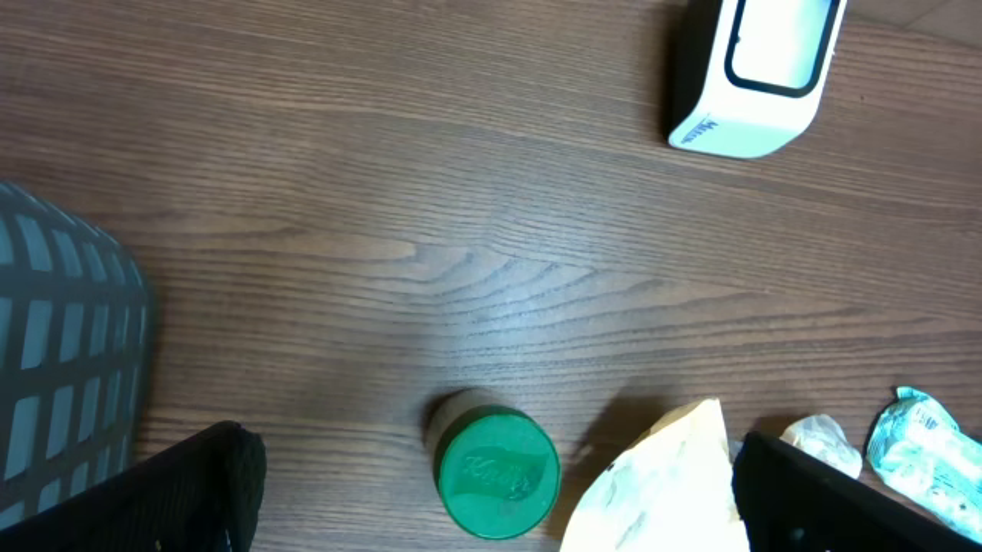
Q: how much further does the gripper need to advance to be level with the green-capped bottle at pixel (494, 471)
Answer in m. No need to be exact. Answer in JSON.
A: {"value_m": 0.12}
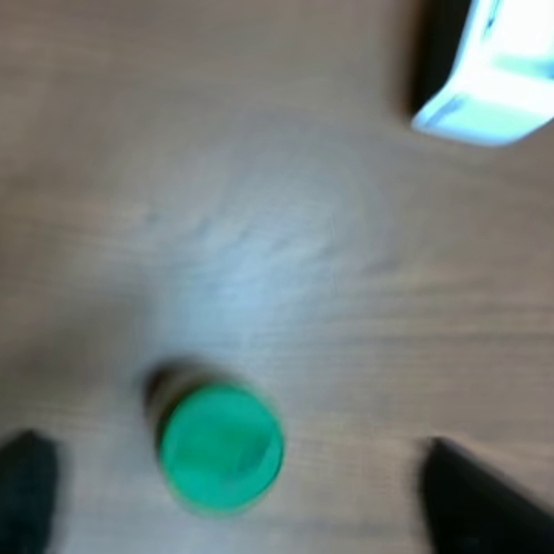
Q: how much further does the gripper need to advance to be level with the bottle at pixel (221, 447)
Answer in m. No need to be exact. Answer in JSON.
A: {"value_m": 0.12}
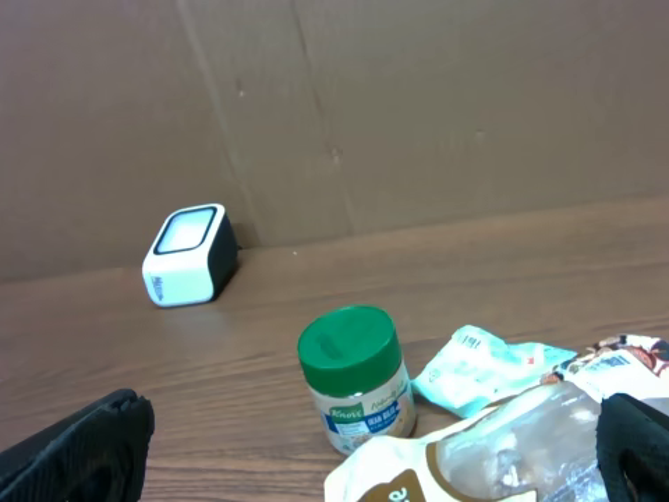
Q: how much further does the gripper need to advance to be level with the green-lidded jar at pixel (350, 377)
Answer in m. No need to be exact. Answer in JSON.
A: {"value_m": 0.14}
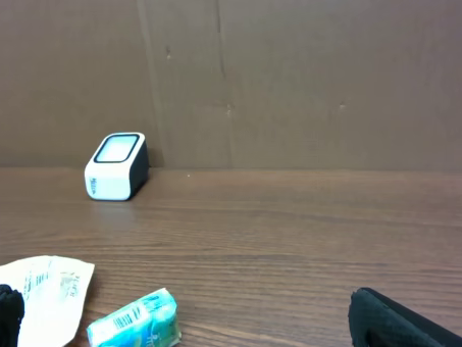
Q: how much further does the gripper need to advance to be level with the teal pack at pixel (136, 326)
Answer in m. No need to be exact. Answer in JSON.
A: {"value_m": 0.12}
